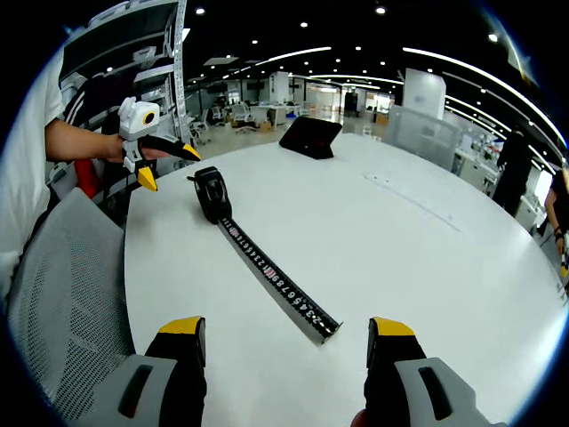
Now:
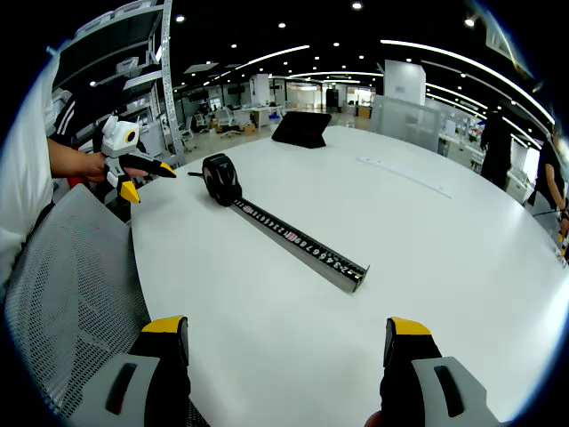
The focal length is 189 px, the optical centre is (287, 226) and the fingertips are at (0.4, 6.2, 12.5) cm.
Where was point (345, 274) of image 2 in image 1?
[316, 326]
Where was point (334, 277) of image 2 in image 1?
[305, 325]
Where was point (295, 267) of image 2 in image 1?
[270, 305]
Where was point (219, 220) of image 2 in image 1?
[205, 238]
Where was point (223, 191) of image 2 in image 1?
[211, 209]
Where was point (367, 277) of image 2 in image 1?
[339, 331]
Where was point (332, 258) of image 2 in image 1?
[307, 305]
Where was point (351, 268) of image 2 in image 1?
[324, 319]
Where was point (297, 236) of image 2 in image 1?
[276, 273]
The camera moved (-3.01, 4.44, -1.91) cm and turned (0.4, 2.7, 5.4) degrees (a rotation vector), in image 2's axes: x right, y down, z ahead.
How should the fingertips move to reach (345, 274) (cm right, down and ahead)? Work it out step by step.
Same point in image 1: (316, 326)
Lens distortion: too large to triangulate
Depth: about 18.1 cm
Right of the camera: about 5.9 cm
Down from the camera: about 4.9 cm
Offset = (right, down, depth) - fingertips = (5.9, 4.9, 18.1) - (0.4, 6.2, 12.5) = (5.5, -1.3, 5.6) cm
Would closing now pinch that exact spot? no
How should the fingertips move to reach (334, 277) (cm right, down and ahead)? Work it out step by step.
Same point in image 1: (305, 325)
Lens distortion: too large to triangulate
Depth: about 18.7 cm
Right of the camera: about 4.9 cm
Down from the camera: about 5.3 cm
Offset = (right, down, depth) - fingertips = (4.9, 5.3, 18.7) - (0.4, 6.2, 12.5) = (4.5, -0.9, 6.2) cm
Would closing now pinch that exact spot? no
